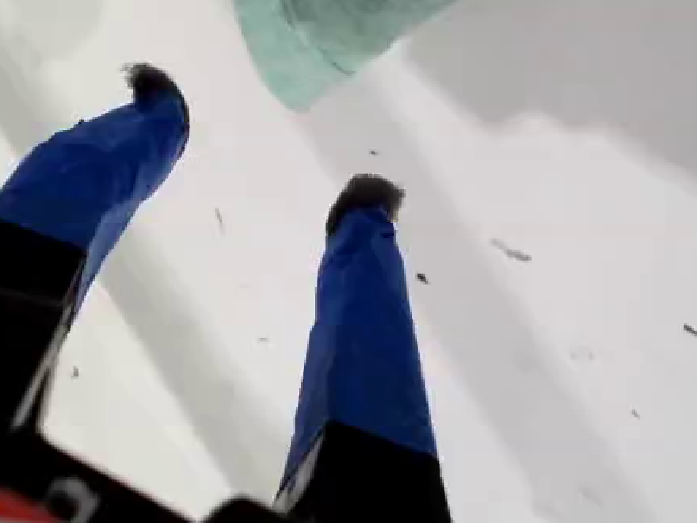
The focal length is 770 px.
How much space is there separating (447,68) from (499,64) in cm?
1.5

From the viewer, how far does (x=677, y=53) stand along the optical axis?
167mm

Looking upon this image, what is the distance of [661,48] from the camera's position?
0.553ft

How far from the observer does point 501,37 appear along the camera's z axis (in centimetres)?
18.9

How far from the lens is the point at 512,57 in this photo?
18.9 centimetres

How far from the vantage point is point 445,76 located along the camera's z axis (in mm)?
202

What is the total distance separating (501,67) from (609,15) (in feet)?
0.093

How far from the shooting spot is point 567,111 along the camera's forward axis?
187 mm

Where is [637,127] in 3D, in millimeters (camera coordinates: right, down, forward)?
(65, -30, 179)

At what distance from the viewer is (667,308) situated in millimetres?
194

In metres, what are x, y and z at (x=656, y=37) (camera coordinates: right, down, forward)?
(0.065, -0.048, 0.168)

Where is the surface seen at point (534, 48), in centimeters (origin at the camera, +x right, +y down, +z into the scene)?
(4.4, -5.0, 18.5)

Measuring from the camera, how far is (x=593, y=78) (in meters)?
0.180

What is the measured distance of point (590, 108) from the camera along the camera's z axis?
0.184m
